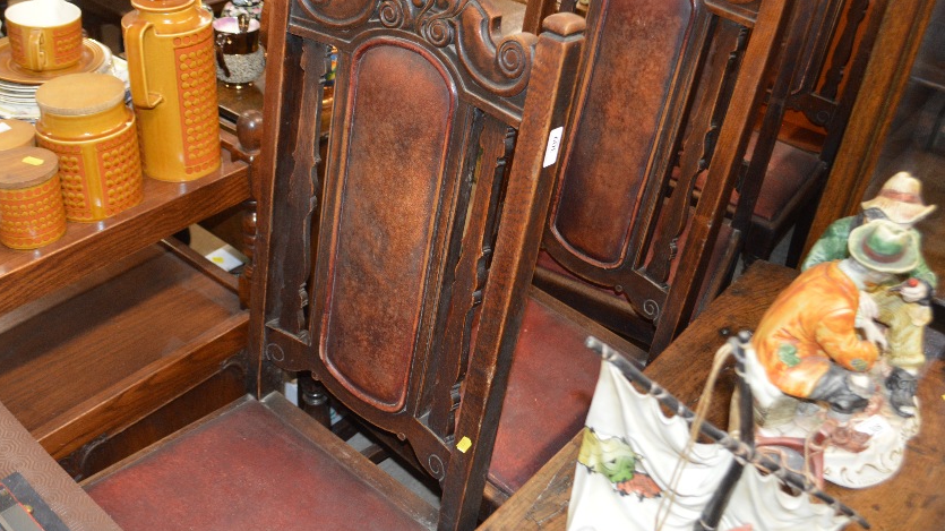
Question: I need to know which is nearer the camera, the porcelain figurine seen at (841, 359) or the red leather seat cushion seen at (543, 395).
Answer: The porcelain figurine.

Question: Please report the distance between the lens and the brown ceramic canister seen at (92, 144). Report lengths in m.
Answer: ~1.27 meters.

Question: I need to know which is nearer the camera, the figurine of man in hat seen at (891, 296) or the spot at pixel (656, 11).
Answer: The figurine of man in hat seen at (891, 296).

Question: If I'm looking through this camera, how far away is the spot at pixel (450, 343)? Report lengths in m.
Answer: ~1.14 meters.

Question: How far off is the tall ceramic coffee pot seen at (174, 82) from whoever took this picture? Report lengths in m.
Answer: ~1.33 meters.

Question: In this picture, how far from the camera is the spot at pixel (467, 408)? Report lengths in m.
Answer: ~1.13 meters.

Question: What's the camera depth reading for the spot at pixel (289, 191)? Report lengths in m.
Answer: ~1.25 meters.

